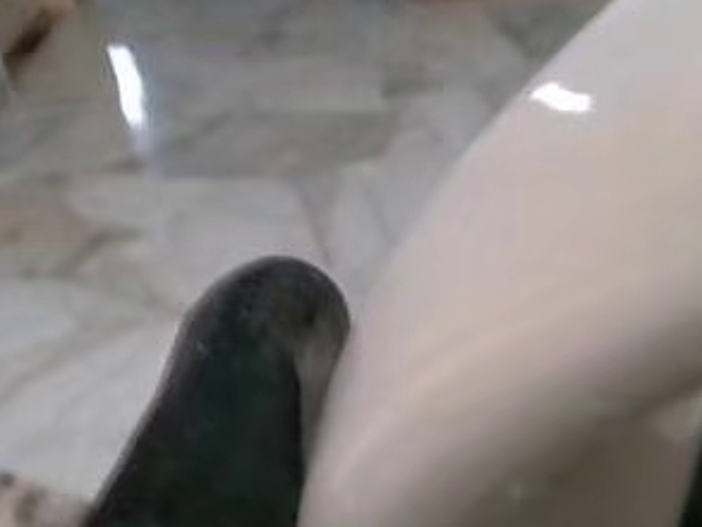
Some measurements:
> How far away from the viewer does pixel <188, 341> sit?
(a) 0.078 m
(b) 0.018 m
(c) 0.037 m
(a) 0.078 m
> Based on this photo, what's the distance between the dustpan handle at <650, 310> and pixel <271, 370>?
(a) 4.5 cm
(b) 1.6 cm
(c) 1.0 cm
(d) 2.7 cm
(d) 2.7 cm
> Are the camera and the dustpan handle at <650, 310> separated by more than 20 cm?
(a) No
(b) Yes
(a) No
